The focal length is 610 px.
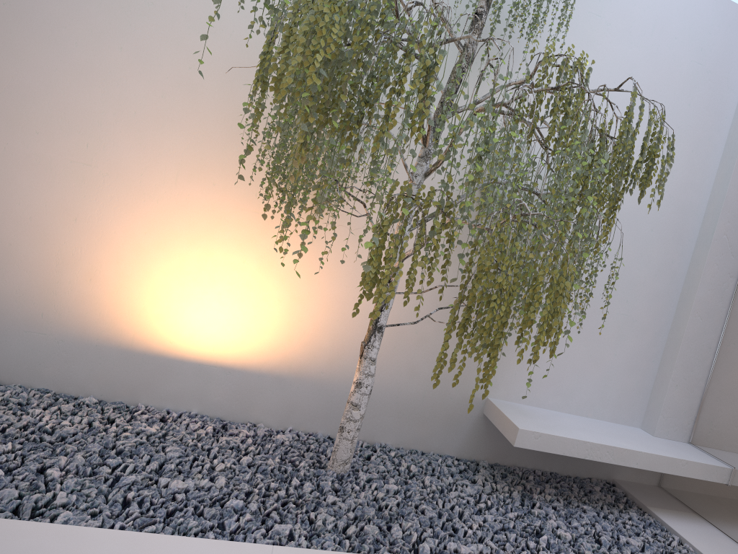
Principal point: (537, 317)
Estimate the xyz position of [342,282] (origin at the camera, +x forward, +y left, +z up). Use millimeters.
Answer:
(3504, 1143, 206)

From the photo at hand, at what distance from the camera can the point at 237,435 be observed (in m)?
3.19

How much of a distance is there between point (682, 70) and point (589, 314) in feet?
5.68

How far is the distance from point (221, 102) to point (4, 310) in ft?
4.80

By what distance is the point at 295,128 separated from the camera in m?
2.68

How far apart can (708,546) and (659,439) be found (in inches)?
32.7

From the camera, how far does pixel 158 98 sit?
10.1ft

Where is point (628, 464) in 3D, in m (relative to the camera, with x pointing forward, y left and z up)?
(3.50, -0.53, -0.85)

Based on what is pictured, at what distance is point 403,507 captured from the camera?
2876 millimetres

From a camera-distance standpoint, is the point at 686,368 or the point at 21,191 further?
the point at 686,368

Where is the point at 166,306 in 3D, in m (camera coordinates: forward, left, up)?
(3.22, 1.98, 0.06)

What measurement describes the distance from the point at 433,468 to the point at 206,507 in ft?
4.56

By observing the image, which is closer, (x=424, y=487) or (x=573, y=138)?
(x=573, y=138)

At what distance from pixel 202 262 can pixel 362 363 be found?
109 cm

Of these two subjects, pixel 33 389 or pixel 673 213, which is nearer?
pixel 33 389

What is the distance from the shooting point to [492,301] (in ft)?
7.45

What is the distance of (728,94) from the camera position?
13.8ft

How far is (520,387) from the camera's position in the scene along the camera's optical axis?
13.0ft

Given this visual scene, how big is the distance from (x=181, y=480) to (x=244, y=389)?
97cm

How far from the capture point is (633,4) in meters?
3.88

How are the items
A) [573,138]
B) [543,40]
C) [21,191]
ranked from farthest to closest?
[543,40] → [21,191] → [573,138]

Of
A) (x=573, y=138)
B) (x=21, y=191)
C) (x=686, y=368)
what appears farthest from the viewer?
(x=686, y=368)

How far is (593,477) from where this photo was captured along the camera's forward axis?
13.8 feet
